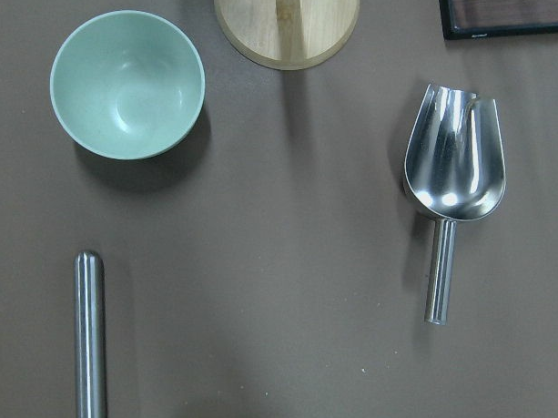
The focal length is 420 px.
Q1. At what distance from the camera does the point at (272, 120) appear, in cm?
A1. 43.0

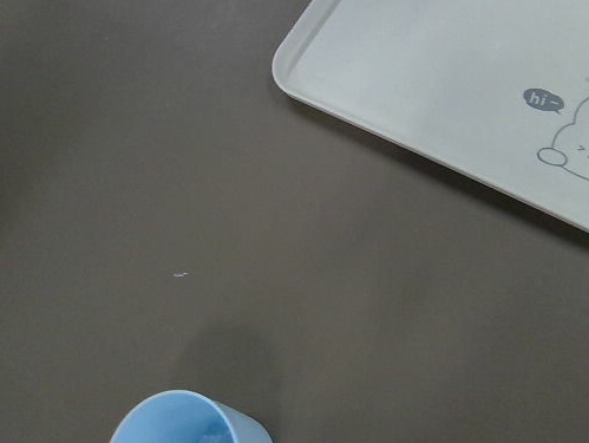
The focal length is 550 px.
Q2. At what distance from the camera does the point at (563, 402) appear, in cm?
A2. 30.8

